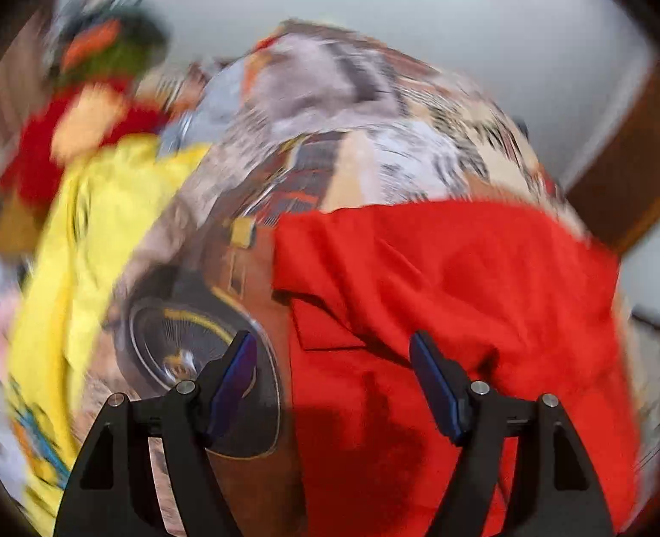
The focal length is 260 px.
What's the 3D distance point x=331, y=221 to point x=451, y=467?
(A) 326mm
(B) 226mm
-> (B)
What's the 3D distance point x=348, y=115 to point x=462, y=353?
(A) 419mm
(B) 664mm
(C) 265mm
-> (A)
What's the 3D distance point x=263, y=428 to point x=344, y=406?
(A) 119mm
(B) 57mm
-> (B)
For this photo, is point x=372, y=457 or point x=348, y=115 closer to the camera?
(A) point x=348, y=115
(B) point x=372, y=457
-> (B)
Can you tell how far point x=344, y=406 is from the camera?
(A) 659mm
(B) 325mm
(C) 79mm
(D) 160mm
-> (D)
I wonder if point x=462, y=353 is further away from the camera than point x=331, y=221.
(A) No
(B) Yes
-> (A)
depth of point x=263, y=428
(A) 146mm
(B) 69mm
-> (A)
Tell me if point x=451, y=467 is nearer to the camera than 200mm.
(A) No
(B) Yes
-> (B)
